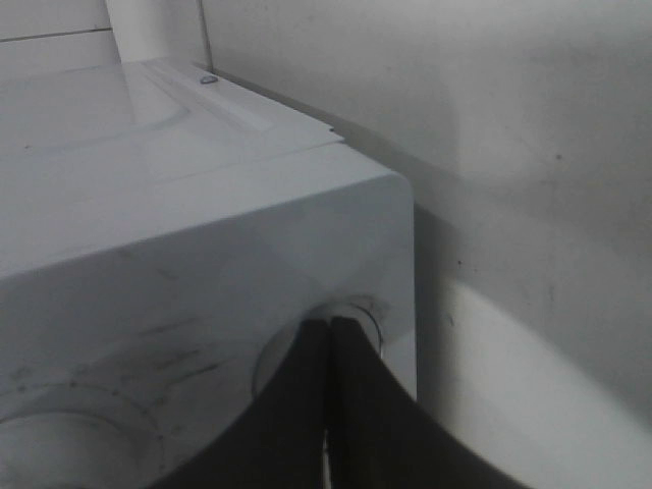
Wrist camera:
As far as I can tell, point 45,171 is 5.2 in from the camera.
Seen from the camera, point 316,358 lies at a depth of 3.8 in.
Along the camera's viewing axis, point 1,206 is 4.4 in out.
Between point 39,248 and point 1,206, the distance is 1.1 in.
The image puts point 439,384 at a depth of 6.6 in.
